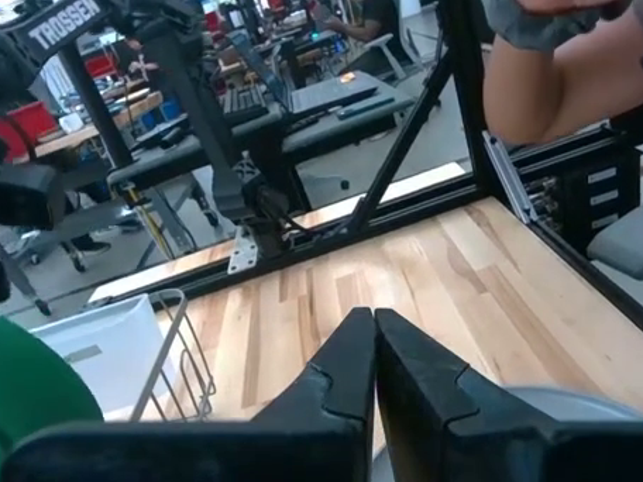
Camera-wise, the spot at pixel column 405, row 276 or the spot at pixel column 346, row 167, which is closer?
The spot at pixel column 405, row 276

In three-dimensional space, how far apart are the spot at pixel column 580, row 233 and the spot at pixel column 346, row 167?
About 2.570 m

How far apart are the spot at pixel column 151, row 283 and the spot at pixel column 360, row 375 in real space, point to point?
About 0.836 m

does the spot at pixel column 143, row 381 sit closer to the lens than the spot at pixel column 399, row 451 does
No

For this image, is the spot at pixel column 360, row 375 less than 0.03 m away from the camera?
No

